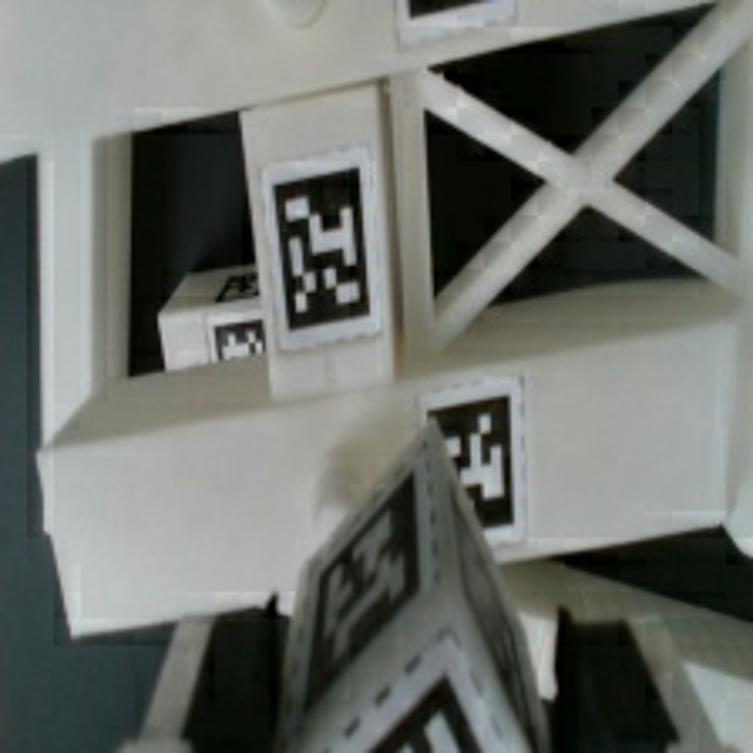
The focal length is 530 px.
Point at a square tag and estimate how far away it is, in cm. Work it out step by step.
Location: (321, 213)
Endpoints: (269, 253), (376, 243)
Span in the image = √((376 − 269)² + (253 − 243)²) = 107 px
Actual span ≈ 2.5 cm
Distance from the camera = focal length × actual span ÷ span in the image = 530 × 2.5 ÷ 107 = 12.4 cm
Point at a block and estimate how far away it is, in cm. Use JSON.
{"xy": [216, 314], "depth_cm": 19.0}
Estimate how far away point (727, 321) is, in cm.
12.3
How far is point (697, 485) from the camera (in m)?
0.127
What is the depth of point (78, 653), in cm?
25.4
